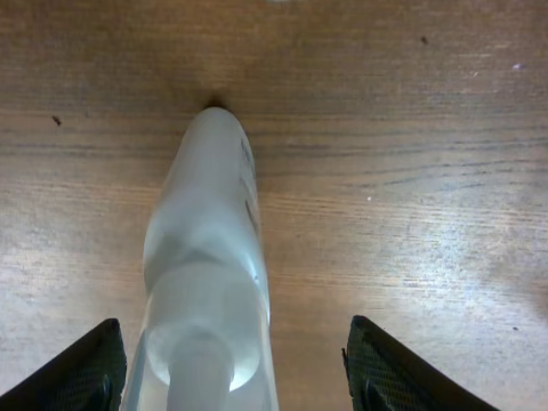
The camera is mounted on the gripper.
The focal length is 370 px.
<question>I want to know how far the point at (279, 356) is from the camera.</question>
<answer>24.4 cm</answer>
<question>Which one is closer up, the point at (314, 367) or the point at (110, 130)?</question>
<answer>the point at (110, 130)</answer>
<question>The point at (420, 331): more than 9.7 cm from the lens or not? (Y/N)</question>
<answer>Y</answer>
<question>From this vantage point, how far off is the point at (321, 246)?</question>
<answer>20.5 cm</answer>
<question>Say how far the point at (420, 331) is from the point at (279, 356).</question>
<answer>9.1 cm</answer>
